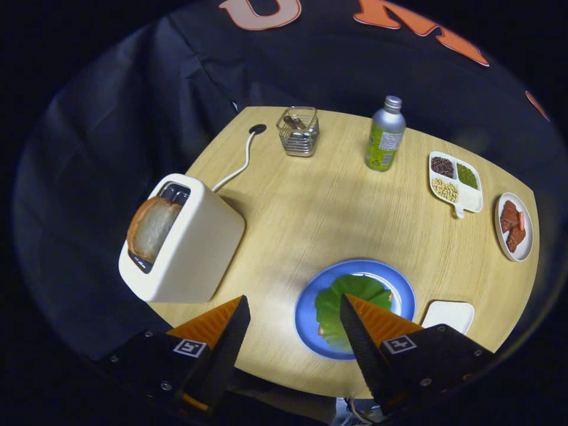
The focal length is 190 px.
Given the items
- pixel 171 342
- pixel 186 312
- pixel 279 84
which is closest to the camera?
pixel 171 342

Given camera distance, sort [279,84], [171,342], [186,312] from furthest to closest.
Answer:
[279,84], [186,312], [171,342]

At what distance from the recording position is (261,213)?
16.08 inches

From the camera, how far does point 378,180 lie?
382 mm

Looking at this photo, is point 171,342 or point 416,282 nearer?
point 171,342

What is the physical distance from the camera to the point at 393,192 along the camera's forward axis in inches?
14.22

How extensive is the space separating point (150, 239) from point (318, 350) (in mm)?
314

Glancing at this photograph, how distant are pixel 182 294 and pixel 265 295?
149mm

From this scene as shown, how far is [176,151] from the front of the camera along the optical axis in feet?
2.516

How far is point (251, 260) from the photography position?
363 mm

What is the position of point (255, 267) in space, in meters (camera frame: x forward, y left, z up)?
(0.355, 0.054, -0.118)

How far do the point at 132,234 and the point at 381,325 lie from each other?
27.4 cm

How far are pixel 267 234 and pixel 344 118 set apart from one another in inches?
17.89

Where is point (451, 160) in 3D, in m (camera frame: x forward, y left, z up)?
(0.349, -0.434, 0.166)

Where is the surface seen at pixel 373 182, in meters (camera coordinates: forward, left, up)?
(0.383, -0.192, 0.077)

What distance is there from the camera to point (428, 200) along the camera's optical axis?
332 mm

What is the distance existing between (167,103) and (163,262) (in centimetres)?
82.6

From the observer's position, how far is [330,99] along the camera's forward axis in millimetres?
586

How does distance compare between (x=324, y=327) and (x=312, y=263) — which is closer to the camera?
(x=324, y=327)

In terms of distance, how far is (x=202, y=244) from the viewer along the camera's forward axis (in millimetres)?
275

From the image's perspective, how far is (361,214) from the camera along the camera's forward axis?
0.358m

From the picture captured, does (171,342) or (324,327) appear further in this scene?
(324,327)

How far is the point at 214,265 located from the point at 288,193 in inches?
8.94
